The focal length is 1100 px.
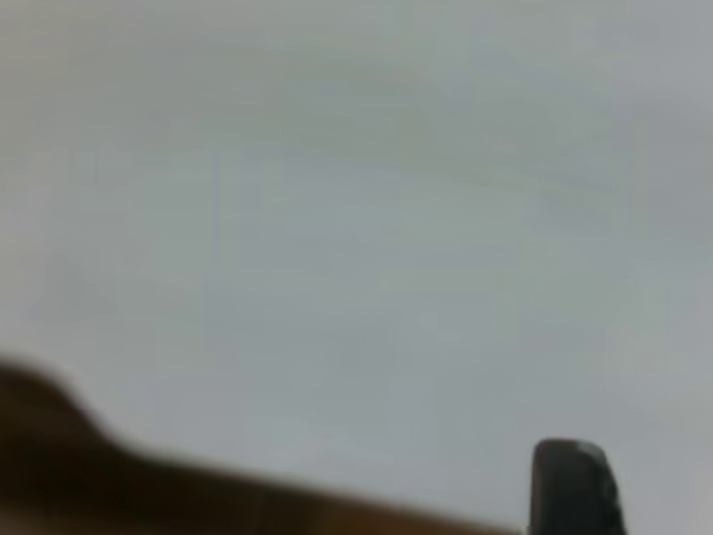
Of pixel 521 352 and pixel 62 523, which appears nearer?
pixel 521 352

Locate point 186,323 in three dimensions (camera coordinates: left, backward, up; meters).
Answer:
(0.075, -0.495, -0.024)

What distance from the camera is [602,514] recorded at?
0.107 meters

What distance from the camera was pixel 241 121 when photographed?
1.706ft

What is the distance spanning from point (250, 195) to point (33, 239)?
0.099 metres

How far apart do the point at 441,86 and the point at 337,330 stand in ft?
0.416

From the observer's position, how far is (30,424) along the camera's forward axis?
4.167 ft

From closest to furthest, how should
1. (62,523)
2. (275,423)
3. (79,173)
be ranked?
(275,423)
(79,173)
(62,523)

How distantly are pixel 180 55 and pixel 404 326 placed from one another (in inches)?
6.72

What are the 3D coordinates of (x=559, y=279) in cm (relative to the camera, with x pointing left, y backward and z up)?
(-9.1, -49.2, -0.5)

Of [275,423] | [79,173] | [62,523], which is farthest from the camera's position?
[62,523]

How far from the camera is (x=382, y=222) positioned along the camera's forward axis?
0.503 m

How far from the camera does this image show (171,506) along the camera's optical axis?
124.3cm

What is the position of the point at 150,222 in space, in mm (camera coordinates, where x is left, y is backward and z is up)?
(94, -508, 21)

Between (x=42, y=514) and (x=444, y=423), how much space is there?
2.897 feet

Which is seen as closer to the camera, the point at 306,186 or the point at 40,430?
the point at 306,186

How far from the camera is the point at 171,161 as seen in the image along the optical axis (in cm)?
51.6

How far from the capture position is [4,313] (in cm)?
50.0

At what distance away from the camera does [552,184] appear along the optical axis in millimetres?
504

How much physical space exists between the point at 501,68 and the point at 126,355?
0.713ft

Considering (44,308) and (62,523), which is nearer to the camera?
(44,308)

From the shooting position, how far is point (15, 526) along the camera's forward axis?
1246mm

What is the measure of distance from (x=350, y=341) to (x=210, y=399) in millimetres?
65
